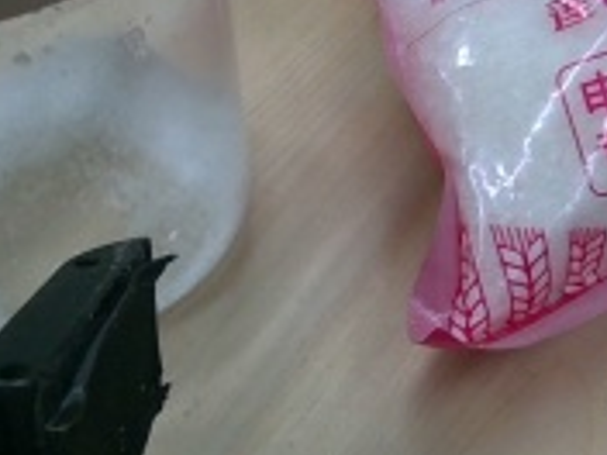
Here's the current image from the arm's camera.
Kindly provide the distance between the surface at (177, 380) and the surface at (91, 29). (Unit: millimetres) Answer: About 73 mm, straight-line.
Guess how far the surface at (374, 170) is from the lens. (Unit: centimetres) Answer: Somewhere near 17.8 cm.
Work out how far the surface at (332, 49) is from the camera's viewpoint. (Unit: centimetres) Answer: I'd estimate 20.6 cm.
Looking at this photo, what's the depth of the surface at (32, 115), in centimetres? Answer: Looks like 10.3 cm.
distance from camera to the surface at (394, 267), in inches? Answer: It's 6.3 in away.
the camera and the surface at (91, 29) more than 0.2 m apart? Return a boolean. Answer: False
